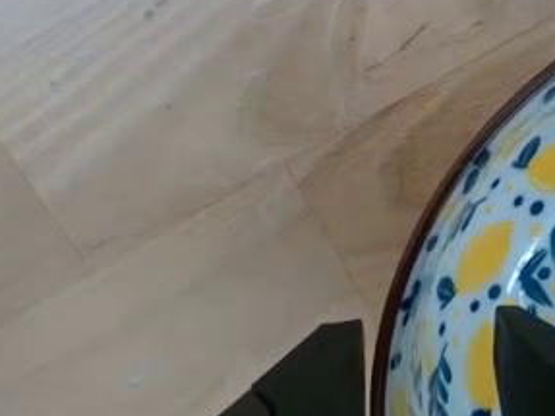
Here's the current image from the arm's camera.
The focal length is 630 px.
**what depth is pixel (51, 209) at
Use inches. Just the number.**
5.7

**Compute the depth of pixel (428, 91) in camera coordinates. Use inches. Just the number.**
5.4

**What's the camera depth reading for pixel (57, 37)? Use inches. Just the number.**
5.3

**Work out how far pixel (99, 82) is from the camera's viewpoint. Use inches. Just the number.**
5.4

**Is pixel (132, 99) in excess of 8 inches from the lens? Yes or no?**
no

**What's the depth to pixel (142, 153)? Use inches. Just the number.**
5.6

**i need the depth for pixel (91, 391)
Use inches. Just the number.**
6.1

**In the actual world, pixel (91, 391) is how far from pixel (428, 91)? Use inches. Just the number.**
4.1

